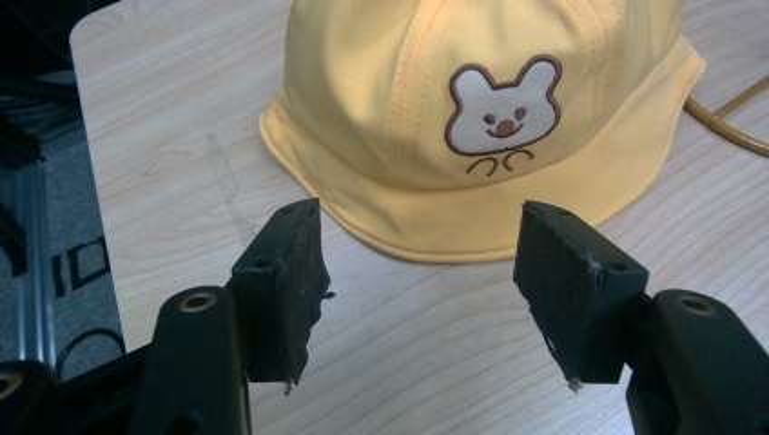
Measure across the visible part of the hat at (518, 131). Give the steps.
True span ~ 23.2 cm
Edges: (262, 131), (673, 131)
Span in the image = 673 - 262 = 411 px
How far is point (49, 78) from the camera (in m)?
1.148
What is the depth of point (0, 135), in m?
1.071
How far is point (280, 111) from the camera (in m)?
0.228
